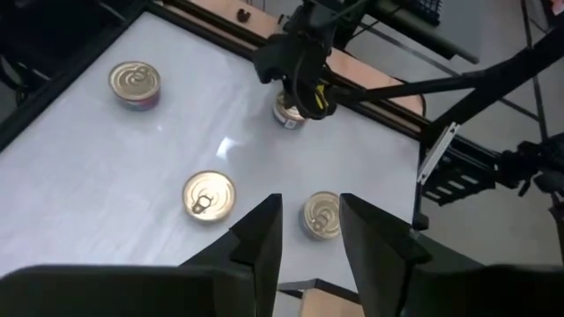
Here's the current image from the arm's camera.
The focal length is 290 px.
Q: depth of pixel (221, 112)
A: About 23.0 in
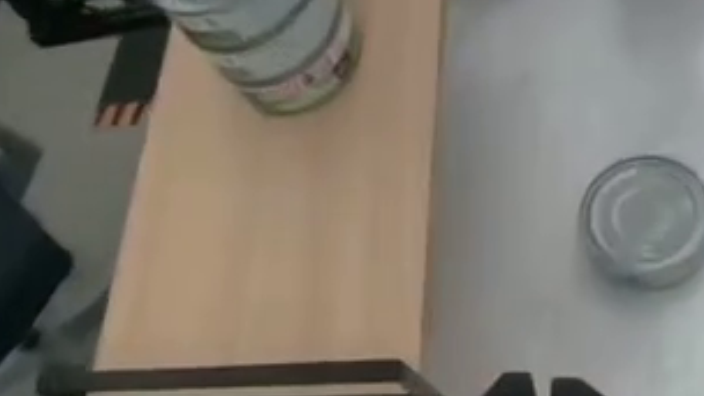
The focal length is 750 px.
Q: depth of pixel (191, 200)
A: About 18.5 in
